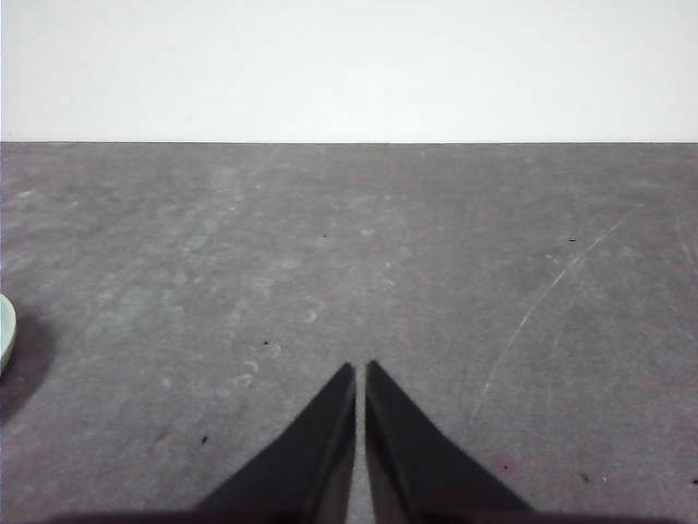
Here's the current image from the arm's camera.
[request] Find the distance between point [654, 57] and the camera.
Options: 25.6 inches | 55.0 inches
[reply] 25.6 inches
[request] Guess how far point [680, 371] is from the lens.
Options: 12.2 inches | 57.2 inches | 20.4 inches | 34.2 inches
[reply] 12.2 inches
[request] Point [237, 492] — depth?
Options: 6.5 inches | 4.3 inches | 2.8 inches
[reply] 2.8 inches
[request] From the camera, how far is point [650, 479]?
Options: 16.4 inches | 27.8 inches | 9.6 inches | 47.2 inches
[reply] 9.6 inches
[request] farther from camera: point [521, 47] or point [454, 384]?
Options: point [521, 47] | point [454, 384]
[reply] point [521, 47]
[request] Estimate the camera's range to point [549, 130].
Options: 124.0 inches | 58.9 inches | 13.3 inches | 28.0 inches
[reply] 28.0 inches
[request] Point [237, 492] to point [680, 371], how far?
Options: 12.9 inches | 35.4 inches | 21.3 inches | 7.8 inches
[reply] 12.9 inches
